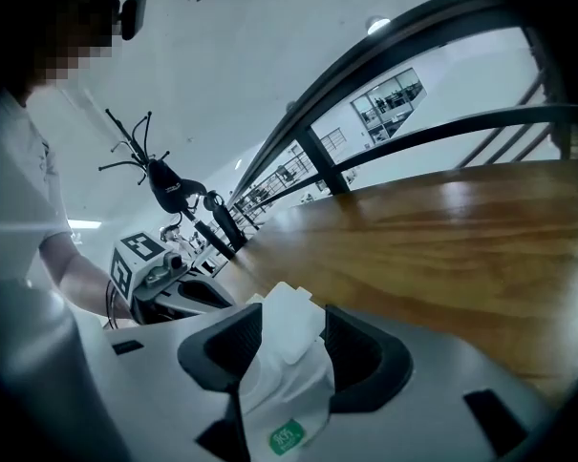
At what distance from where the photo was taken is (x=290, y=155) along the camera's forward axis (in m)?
5.213

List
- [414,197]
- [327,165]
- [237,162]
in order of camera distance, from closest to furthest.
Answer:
[414,197], [327,165], [237,162]

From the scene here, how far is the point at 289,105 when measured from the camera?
3.445 m

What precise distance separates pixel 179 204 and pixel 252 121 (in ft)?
14.786

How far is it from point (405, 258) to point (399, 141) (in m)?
0.305

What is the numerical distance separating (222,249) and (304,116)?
65.5cm

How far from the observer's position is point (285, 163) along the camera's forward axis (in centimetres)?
512.5

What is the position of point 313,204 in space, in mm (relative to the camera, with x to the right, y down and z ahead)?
(83, -89, 480)

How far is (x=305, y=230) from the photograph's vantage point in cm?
37.2

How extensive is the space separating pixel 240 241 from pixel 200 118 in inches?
145.36

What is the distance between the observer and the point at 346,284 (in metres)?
0.170

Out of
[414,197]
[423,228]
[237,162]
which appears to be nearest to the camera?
[423,228]

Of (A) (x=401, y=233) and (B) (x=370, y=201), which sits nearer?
(A) (x=401, y=233)

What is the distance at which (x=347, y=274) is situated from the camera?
0.181 metres

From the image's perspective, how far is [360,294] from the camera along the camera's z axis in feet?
0.479

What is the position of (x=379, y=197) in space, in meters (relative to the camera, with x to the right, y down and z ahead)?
(0.184, -0.070, 0.262)

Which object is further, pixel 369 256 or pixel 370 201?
pixel 370 201

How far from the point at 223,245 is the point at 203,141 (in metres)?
3.944

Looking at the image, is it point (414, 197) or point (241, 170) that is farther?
point (241, 170)

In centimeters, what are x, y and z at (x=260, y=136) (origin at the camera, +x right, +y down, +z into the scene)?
(-92.3, -303.8, 415.1)

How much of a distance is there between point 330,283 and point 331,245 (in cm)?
8.1

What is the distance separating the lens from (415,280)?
0.370 feet

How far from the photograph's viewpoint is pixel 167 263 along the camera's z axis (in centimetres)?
17.2
